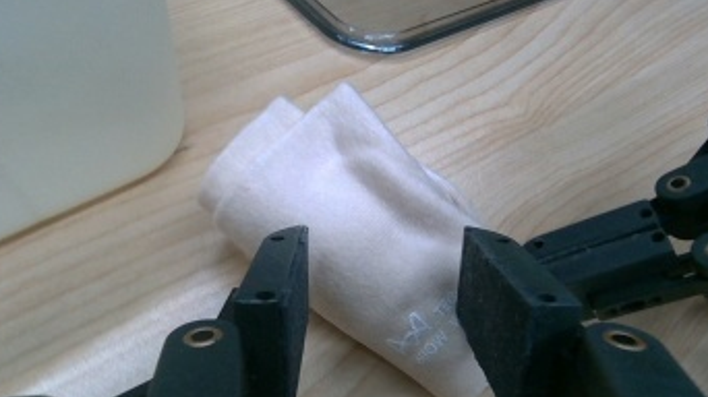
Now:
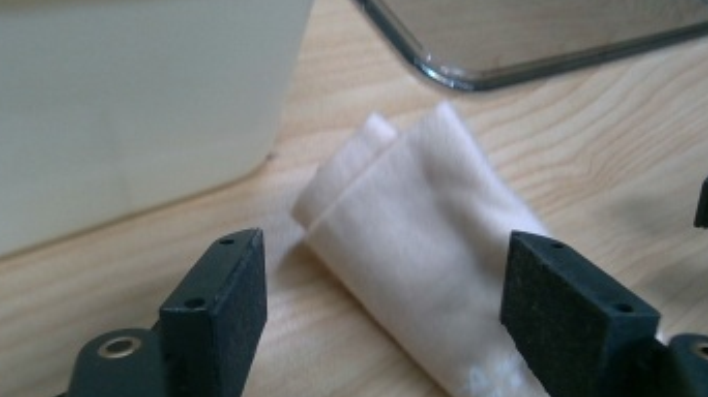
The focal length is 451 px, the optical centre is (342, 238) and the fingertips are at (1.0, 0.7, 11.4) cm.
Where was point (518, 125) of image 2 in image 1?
[447, 77]
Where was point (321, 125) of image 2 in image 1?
[238, 110]
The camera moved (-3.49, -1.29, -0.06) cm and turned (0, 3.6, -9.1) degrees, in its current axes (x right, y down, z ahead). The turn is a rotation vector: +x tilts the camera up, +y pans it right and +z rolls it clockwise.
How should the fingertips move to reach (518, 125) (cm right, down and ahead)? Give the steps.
In image 1: (447, 77)
Lens distortion: small
With the camera's turn undone = (447, 77) rotated by (0, -3.6, 9.1) degrees = (441, 95)
Shift in x = 441 − 518 = -77 px
Pixels from centre = 441 − 342 = 99 px
Depth = (focal length × move right − pixels from centre × move ahead) / shift = (451 × (-3.49) − 99 × (-0.06)) / (-77) = (-1573.99 − (-5.94)) / (-77) = -1568.05 / (-77) = 20.4 cm
Right of the camera = (x − centre x) × depth / focal length = (518 − 342) × 20.4 / 451 = 8.0 cm
Down from the camera = (y − centre y) × depth / focal length = (125 − 238) × 20.4 / 451 = -5.1 cm
Offset = (right, down, depth) − fingertips = (8.0, -5.1, 20.4) − (1.0, 0.7, 11.4) = (7.0, -5.8, 9.0) cm
Would the fingertips close on that exact spot? no
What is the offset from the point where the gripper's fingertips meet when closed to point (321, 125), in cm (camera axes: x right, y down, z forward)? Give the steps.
In image 1: (238, 110)
Lens distortion: small
With the camera's turn undone = (238, 110) rotated by (0, -3.6, 9.1) degrees = (230, 91)
Shift in x = 230 − 321 = -91 px
Pixels from centre = 230 − 342 = -112 px
Depth = (focal length × move right − pixels from centre × move ahead) / shift = (451 × (-3.49) − (-112) × (-0.06)) / (-91) = (-1573.99 − 6.72) / (-91) = -1580.71 / (-91) = 17.4 cm
Right of the camera = (x − centre x) × depth / focal length = (321 − 342) × 17.4 / 451 = -0.8 cm
Down from the camera = (y − centre y) × depth / focal length = (125 − 238) × 17.4 / 451 = -4.4 cm
Offset = (right, down, depth) − fingertips = (-0.8, -4.4, 17.4) − (1.0, 0.7, 11.4) = (-1.8, -5.1, 6.0) cm
Would the fingertips close on that exact spot? no
